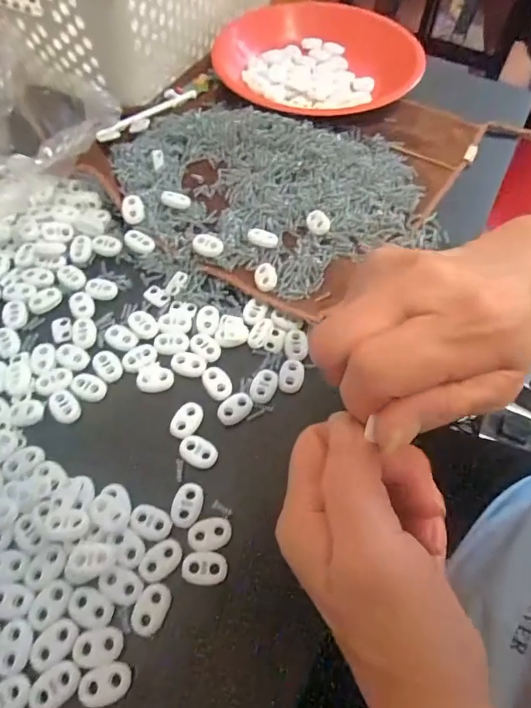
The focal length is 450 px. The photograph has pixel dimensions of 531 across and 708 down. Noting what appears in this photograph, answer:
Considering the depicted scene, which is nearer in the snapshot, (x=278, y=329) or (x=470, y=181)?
(x=278, y=329)

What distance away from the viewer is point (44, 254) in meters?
0.34

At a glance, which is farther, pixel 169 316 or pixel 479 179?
pixel 479 179

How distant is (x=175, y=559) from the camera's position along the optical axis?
9.09 inches

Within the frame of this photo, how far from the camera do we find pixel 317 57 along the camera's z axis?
1.548 ft

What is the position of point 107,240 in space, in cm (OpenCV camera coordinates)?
(-11.7, -8.4, 33.7)

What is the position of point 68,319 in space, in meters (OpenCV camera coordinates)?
(-0.135, -0.023, 0.311)

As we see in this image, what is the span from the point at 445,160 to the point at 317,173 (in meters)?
0.12

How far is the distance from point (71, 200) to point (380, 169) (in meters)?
0.25

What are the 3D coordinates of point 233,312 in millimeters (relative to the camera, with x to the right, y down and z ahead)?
(-22, -29, 313)

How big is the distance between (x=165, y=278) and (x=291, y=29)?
339mm

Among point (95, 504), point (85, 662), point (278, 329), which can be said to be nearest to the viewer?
point (85, 662)

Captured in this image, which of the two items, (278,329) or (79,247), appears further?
(79,247)

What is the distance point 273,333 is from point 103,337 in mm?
113

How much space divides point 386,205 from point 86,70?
0.29 m

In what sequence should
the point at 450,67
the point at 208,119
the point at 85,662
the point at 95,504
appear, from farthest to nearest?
1. the point at 450,67
2. the point at 208,119
3. the point at 95,504
4. the point at 85,662

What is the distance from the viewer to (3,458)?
25.5cm

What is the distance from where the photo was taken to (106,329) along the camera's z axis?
1.004 ft

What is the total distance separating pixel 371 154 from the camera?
1.271ft

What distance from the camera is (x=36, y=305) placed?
0.31 meters

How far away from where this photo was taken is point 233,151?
394 mm

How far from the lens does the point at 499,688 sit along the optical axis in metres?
0.24

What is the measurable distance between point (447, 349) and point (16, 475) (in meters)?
0.23
